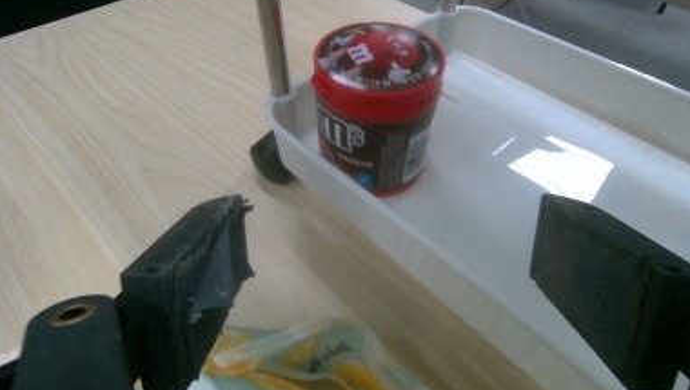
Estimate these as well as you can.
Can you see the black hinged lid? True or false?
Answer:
False.
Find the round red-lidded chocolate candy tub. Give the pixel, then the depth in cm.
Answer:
(378,109), 18.0 centimeters
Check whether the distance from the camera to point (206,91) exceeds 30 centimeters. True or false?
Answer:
True.
